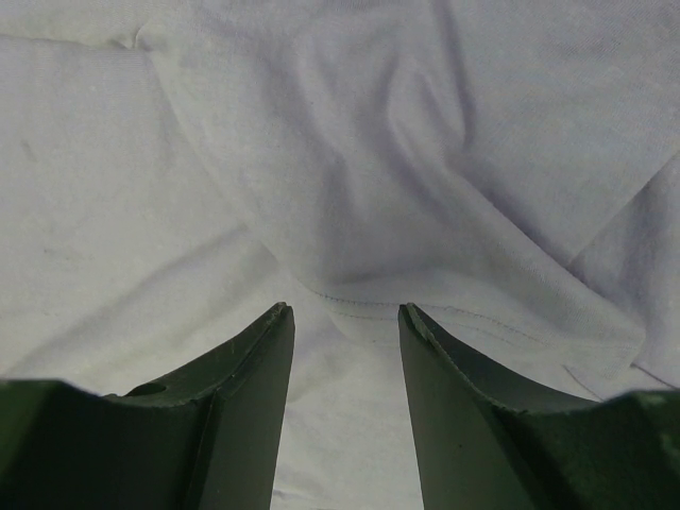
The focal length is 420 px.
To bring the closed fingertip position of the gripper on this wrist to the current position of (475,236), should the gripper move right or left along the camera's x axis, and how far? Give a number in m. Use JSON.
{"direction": "right", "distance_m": 0.052}

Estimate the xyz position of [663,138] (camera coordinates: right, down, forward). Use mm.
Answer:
(105, -41, 137)

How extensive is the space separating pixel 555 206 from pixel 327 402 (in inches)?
5.88

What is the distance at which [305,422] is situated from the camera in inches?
9.39

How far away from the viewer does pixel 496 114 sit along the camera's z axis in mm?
147

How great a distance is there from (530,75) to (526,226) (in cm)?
5.4

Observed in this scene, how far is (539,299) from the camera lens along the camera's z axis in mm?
171

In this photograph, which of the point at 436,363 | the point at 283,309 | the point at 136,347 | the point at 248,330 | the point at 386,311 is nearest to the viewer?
the point at 436,363

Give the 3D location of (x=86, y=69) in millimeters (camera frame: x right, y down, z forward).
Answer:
(-114, -84, 180)

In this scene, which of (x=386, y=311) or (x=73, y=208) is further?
(x=73, y=208)

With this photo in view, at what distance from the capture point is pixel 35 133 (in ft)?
0.661

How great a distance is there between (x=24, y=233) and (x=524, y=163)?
26.0 cm

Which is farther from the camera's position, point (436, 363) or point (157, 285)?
point (157, 285)

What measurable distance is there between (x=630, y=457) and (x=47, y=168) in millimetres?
256

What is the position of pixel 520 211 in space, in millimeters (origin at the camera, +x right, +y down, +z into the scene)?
(65, -19, 159)

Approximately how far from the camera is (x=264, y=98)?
166 mm

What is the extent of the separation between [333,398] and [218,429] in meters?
0.165

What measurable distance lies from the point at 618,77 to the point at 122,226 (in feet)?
0.726

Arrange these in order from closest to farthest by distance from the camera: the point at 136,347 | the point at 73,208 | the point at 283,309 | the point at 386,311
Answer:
the point at 283,309 < the point at 386,311 < the point at 73,208 < the point at 136,347

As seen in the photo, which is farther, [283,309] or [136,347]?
[136,347]

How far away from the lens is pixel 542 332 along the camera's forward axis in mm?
177

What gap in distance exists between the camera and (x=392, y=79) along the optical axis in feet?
0.495

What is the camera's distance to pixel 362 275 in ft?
0.617

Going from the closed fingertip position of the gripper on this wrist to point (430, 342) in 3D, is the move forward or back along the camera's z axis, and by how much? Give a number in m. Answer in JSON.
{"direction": "back", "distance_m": 0.045}

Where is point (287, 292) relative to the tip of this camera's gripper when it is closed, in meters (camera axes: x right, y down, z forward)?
(-0.028, -0.003, 0.054)

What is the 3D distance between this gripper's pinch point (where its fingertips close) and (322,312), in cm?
5.4

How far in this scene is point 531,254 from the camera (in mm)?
165
